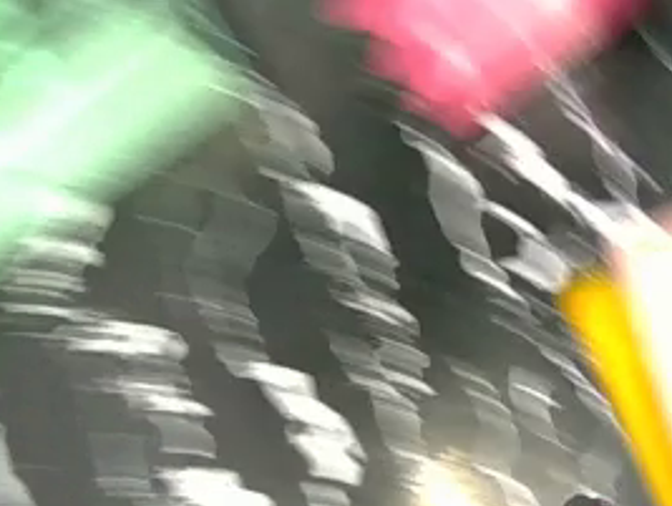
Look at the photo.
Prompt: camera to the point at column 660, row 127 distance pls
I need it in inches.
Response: The camera is 14.3 in from the point at column 660, row 127.

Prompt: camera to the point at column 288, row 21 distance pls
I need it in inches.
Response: The camera is 15.6 in from the point at column 288, row 21.

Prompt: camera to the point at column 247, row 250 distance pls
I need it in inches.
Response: The camera is 15.6 in from the point at column 247, row 250.

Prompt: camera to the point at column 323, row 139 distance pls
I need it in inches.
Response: The camera is 15.4 in from the point at column 323, row 139.

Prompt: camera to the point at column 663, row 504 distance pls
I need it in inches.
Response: The camera is 14.0 in from the point at column 663, row 504.

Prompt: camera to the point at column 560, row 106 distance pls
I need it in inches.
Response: The camera is 14.6 in from the point at column 560, row 106.

